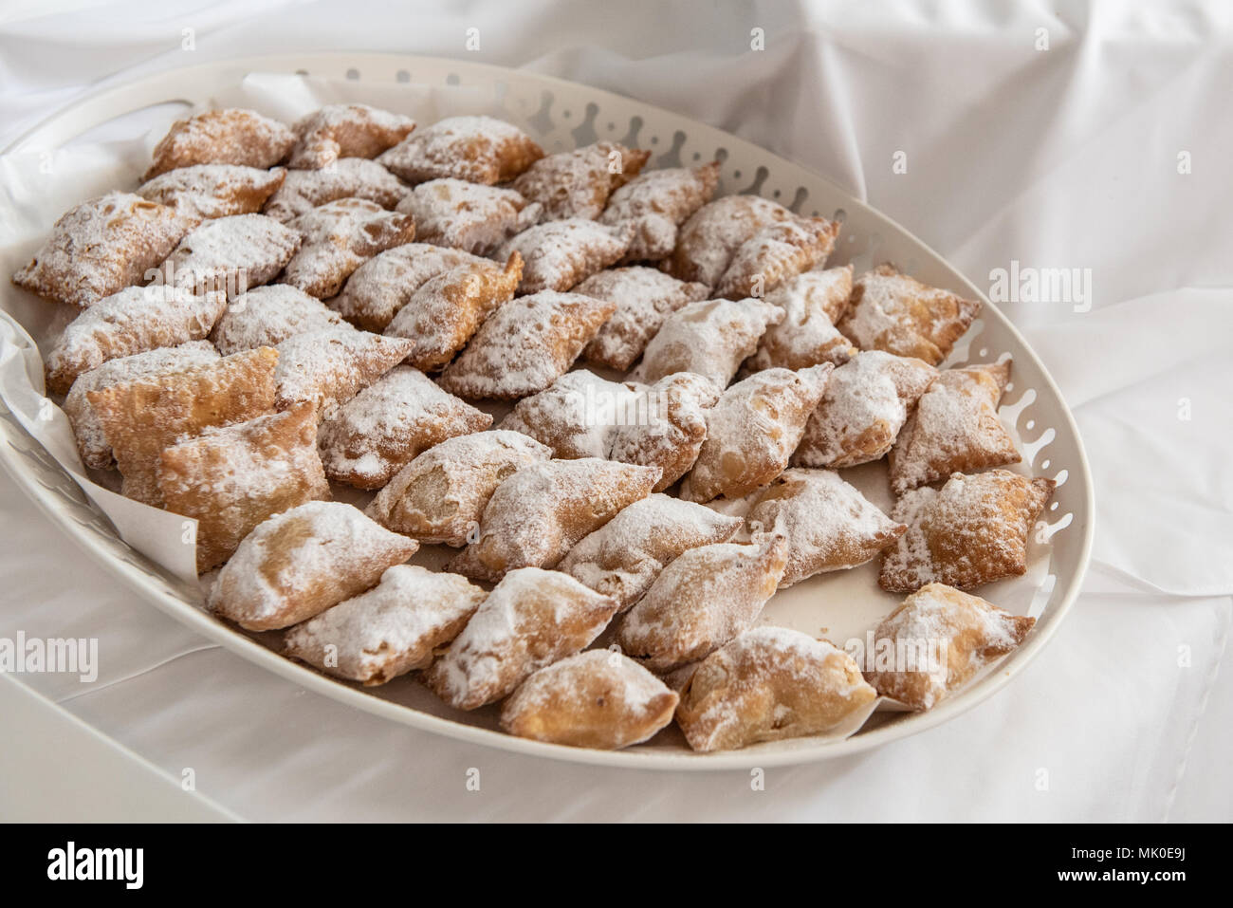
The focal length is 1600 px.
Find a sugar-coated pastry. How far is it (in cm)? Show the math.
Position in the image: (549, 512)
Edges: (450, 566), (657, 468)
Apparent size = √((657 - 450)² + (566 - 468)²) = 229 px
Real size ≈ 7.5 cm
Distance from the camera = focal length · real size / apparent size = 1600 · 7.5 / 229 = 52.4 cm
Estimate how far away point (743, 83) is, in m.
0.686
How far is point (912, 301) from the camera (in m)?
0.613
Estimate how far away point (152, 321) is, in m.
0.559
